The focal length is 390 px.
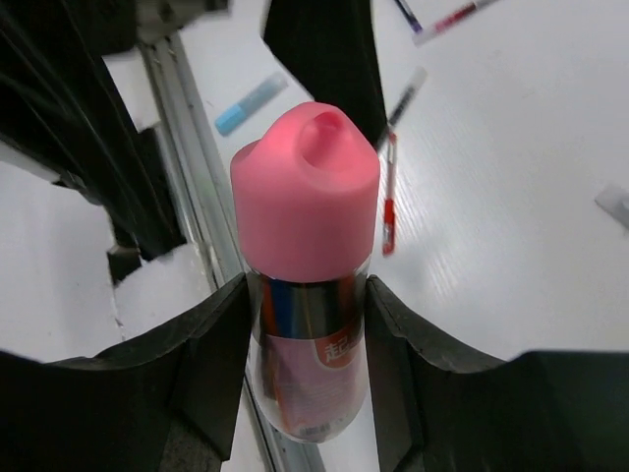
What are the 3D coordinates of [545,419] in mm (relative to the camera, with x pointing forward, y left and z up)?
(32, -19, -16)

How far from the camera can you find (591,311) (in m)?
0.38

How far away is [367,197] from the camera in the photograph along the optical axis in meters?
0.12

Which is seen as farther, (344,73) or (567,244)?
(567,244)

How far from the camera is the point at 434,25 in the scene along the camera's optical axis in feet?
1.60

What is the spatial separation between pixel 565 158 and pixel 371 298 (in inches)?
15.55

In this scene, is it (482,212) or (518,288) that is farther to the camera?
(482,212)

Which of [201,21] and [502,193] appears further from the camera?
[201,21]

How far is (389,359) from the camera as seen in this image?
8.7cm

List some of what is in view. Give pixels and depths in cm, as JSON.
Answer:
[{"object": "light-blue marker", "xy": [251, 102], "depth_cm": 54.1}, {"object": "white tabletop", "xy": [511, 197], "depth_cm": 41.9}, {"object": "red pen", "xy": [389, 197], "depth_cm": 45.8}, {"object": "round plastic tube", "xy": [307, 354], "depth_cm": 13.1}]

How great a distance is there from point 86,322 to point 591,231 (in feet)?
2.12

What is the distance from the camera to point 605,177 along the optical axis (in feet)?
1.30

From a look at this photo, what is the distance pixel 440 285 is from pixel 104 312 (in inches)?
17.97

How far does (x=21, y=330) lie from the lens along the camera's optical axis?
1.898 feet

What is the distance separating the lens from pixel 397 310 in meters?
0.10

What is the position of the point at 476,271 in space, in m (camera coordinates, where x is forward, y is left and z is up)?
(0.413, -0.164, -0.042)

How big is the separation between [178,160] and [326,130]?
0.51 meters

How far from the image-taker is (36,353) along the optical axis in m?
0.56
